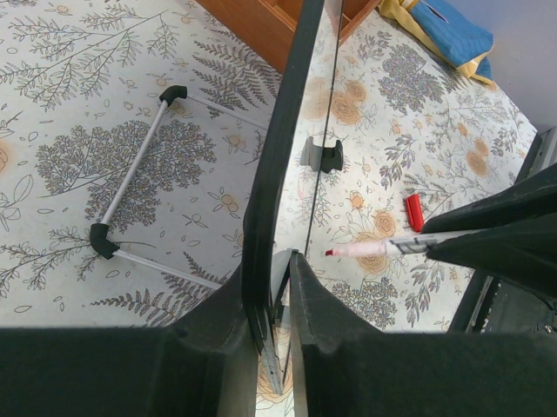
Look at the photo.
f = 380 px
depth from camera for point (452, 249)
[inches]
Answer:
7.5 inches.
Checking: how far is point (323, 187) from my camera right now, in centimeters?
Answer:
35.9 centimeters.
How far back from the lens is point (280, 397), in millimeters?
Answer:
256 millimeters.
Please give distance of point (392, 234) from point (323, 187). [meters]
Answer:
0.087 meters.
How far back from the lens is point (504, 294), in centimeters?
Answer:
41.3 centimeters.
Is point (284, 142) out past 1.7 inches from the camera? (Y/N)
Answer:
Y.
